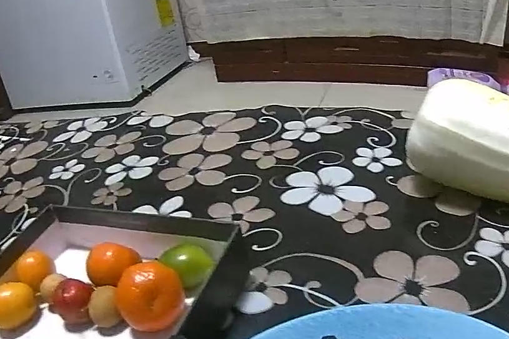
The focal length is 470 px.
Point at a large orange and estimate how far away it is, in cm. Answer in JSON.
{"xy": [149, 298], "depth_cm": 26.6}
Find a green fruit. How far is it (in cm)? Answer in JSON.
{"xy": [187, 259], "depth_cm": 29.9}
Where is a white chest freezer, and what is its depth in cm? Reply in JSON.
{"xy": [76, 0], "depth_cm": 161.9}
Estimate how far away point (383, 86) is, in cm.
166.7
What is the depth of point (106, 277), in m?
0.293
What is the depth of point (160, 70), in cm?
203.1
